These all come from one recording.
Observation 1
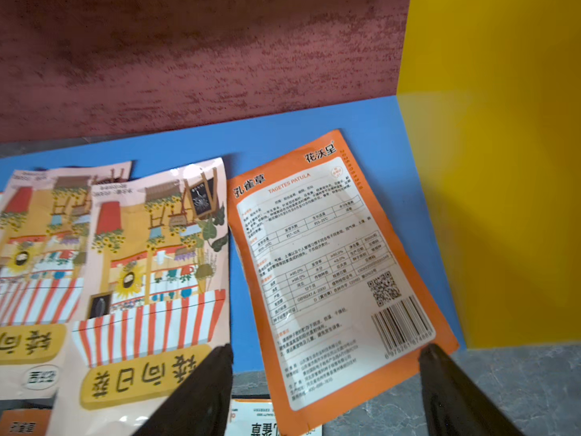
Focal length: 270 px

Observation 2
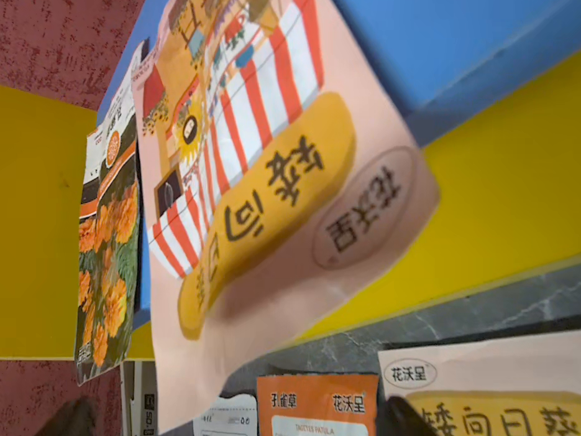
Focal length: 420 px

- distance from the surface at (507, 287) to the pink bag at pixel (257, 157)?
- 15.0 centimeters
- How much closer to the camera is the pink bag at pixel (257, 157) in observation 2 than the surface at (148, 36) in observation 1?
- 26.4 centimeters
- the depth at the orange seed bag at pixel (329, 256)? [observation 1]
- 18.6 centimeters
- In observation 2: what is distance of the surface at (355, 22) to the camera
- 9.3 centimeters
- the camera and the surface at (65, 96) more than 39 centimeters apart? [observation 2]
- Yes
